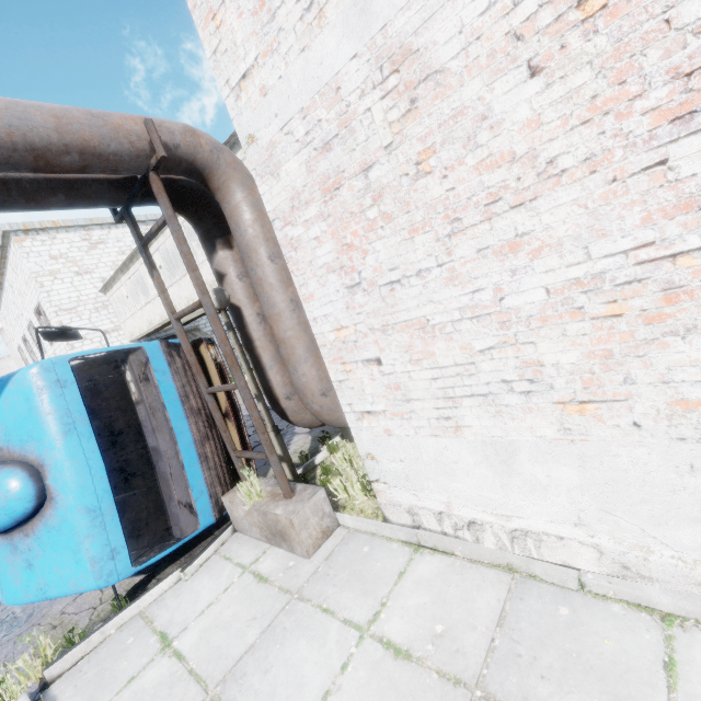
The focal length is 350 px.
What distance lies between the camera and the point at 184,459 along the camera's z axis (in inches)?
201

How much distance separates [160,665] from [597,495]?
14.2ft

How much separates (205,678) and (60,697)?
1734 mm

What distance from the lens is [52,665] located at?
3.79m

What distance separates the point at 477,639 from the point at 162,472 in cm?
441

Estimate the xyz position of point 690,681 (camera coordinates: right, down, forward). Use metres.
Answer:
(1.98, 1.93, 2.04)

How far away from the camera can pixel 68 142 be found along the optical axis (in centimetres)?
322

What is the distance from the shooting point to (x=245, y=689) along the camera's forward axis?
2932 mm

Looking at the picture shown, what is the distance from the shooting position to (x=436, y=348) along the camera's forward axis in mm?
3029

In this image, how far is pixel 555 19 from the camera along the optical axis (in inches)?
74.1

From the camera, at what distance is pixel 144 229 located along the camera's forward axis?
21.1 metres

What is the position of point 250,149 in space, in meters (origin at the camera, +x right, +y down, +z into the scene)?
(-1.02, -2.04, 3.56)

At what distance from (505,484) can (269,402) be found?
12.1 ft

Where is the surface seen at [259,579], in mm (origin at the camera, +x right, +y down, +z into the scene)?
(-1081, 2713, 4145)

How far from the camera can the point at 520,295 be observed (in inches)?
97.0

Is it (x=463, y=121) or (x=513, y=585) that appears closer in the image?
(x=463, y=121)

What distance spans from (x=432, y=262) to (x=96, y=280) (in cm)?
2184

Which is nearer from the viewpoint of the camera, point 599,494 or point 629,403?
point 629,403

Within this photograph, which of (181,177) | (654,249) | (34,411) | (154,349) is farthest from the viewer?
(154,349)

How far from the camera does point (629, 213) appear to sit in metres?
1.97

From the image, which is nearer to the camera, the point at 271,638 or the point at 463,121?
the point at 463,121

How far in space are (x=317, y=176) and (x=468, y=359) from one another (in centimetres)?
210

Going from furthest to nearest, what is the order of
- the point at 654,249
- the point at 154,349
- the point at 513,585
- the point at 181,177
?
the point at 154,349, the point at 181,177, the point at 513,585, the point at 654,249
